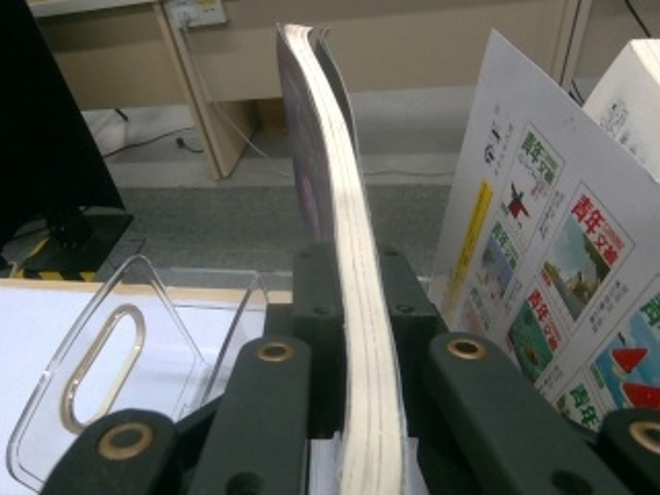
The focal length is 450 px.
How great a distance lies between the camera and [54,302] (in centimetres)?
46.9

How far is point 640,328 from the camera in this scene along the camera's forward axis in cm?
10.3

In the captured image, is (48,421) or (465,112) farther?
(465,112)

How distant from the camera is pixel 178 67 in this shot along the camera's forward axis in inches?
57.04

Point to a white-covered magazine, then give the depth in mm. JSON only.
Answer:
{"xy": [580, 256], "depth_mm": 125}

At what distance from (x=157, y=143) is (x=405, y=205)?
1.23 metres

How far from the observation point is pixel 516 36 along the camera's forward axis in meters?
1.28

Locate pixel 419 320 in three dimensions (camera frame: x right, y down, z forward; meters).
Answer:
(0.015, 0.013, 0.078)

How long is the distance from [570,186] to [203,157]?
74.87 inches

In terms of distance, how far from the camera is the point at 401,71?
1.39 meters

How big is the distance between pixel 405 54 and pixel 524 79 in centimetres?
131.7

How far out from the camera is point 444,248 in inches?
9.35

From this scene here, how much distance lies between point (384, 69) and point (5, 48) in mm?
1044

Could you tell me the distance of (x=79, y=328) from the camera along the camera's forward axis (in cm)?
23.9

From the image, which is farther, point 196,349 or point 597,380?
point 196,349

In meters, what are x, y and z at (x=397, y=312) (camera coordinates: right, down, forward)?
(0.012, 0.011, 0.079)

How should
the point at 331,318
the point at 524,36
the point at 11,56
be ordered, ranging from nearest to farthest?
1. the point at 331,318
2. the point at 11,56
3. the point at 524,36

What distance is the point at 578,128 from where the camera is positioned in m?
0.12
